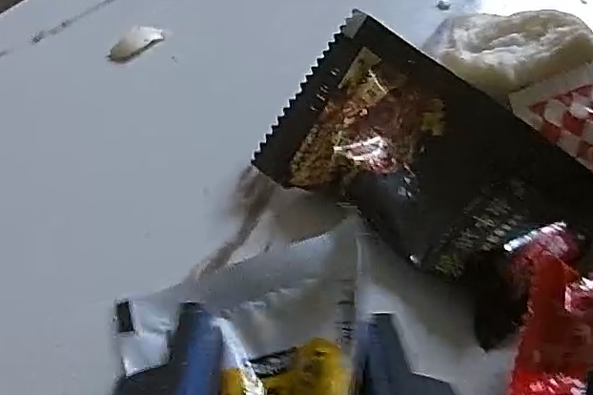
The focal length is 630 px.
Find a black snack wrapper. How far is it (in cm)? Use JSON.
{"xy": [384, 131], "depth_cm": 17.3}
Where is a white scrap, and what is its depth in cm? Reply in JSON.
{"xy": [140, 36], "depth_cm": 25.0}
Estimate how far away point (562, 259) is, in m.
0.14
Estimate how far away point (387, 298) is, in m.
0.17
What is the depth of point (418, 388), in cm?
9.7
